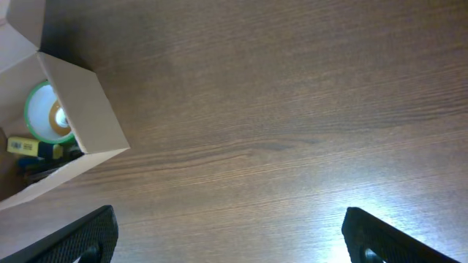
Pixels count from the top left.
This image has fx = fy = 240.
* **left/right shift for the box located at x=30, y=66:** left by 26.0 centimetres
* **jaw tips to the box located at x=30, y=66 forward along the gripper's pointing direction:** 23.5 centimetres
